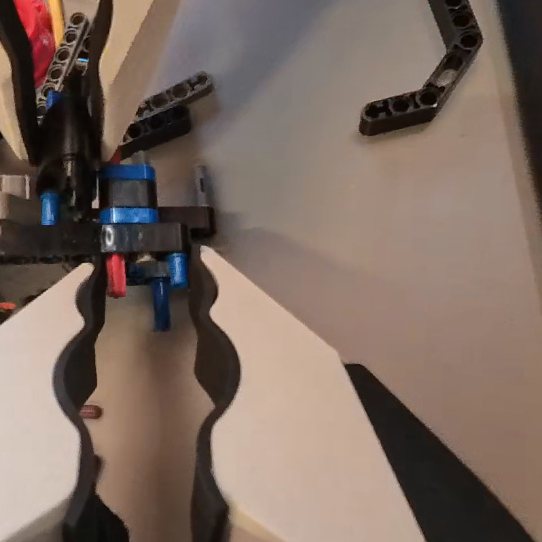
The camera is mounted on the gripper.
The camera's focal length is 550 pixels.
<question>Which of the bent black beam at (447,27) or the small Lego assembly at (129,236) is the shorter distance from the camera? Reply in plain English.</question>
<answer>Going with the small Lego assembly.</answer>
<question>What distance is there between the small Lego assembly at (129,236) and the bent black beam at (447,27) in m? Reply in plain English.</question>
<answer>They're about 0.128 meters apart.</answer>
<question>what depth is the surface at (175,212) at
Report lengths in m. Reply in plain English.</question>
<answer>0.154 meters, roughly.</answer>
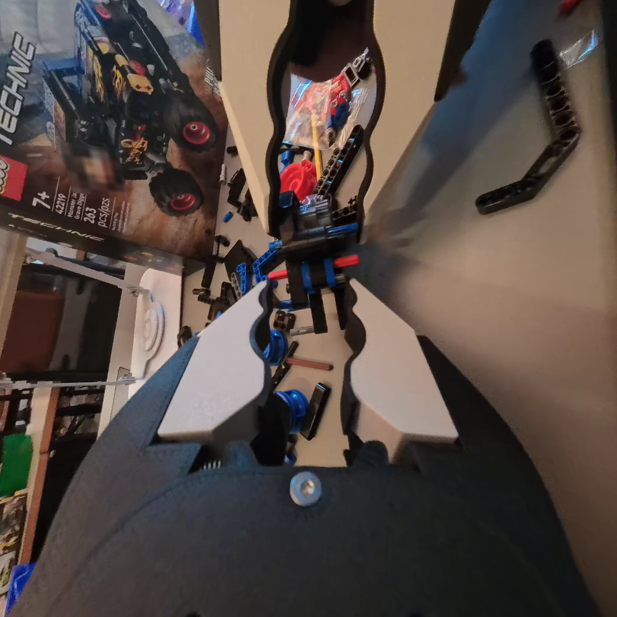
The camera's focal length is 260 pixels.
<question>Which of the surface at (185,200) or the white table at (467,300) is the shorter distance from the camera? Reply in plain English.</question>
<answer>Going with the white table at (467,300).</answer>
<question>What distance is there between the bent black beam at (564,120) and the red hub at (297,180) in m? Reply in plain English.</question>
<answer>They're about 0.155 meters apart.</answer>
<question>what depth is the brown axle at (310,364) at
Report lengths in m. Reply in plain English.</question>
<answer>0.184 meters, roughly.</answer>
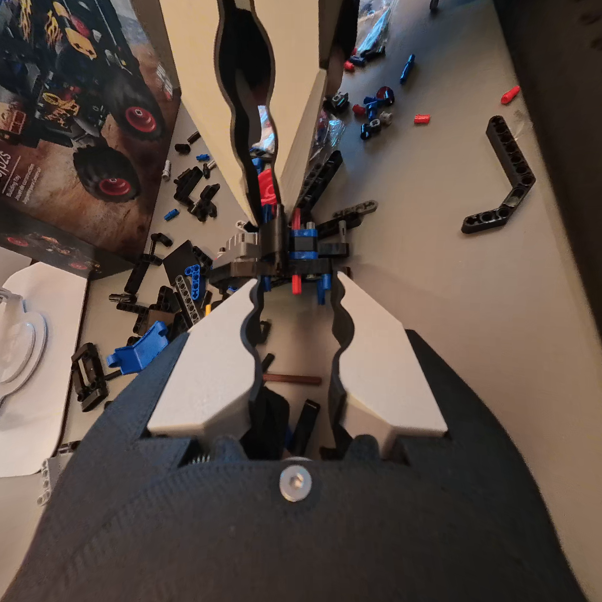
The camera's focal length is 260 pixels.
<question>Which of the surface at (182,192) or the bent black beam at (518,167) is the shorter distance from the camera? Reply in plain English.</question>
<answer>Going with the bent black beam at (518,167).</answer>
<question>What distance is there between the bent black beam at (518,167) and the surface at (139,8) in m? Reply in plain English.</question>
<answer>They're about 0.200 meters apart.</answer>
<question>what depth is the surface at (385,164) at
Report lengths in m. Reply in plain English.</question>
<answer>0.192 meters, roughly.</answer>
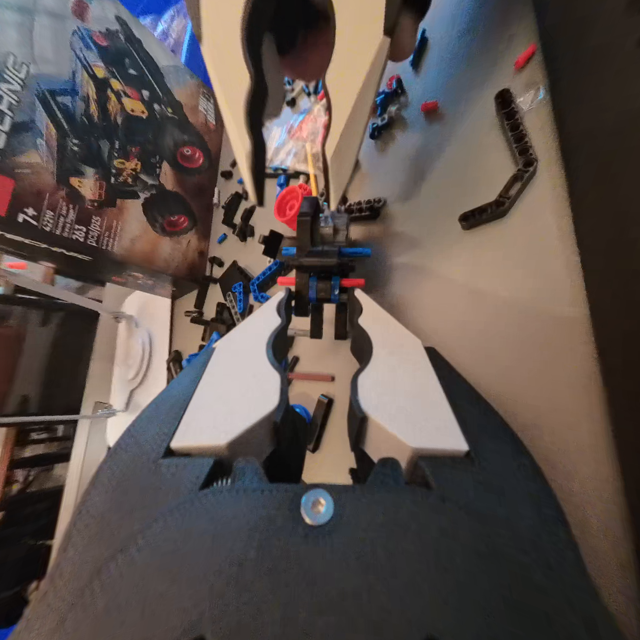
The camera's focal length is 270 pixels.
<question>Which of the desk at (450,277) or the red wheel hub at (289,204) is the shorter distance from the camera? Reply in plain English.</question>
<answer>Going with the desk.</answer>
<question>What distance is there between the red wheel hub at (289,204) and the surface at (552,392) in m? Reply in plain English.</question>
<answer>They're about 0.215 meters apart.</answer>
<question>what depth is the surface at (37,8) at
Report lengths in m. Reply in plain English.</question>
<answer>0.218 meters, roughly.</answer>
